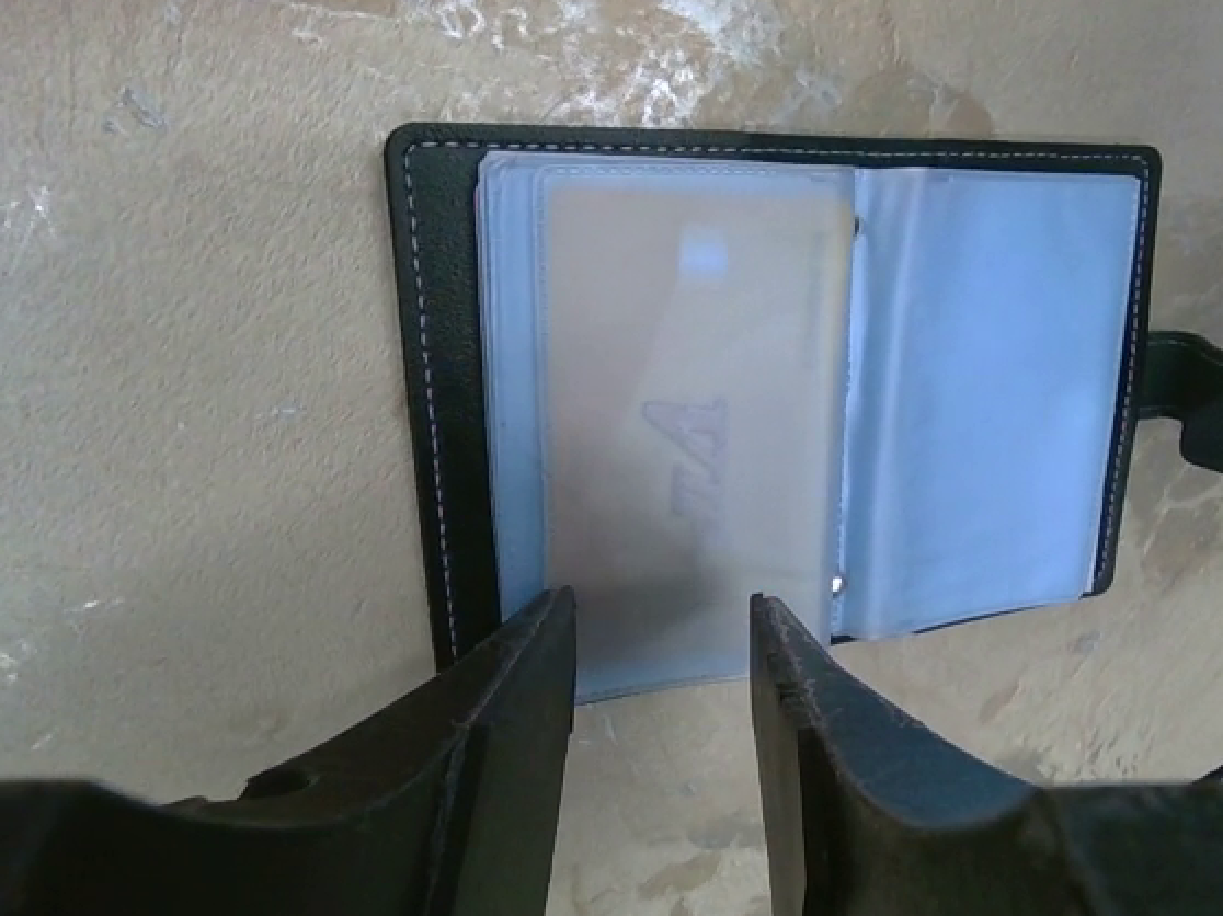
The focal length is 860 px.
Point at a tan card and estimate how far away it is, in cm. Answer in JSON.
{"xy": [695, 285], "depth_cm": 14.9}
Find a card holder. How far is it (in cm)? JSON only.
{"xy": [820, 373], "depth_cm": 16.2}
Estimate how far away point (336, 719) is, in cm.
15.0
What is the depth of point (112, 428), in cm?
12.5
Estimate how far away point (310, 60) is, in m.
0.122
